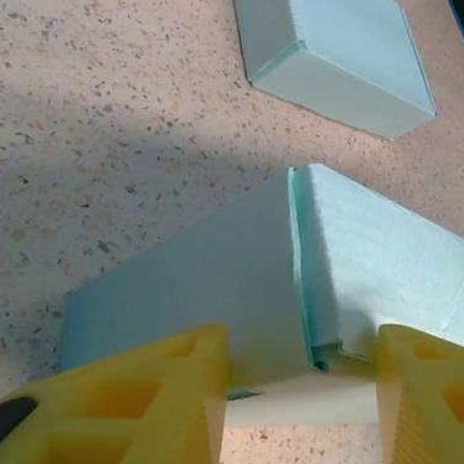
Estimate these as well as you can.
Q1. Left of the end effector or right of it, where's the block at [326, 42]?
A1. right

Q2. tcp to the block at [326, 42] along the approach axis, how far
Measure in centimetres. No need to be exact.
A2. 20 cm

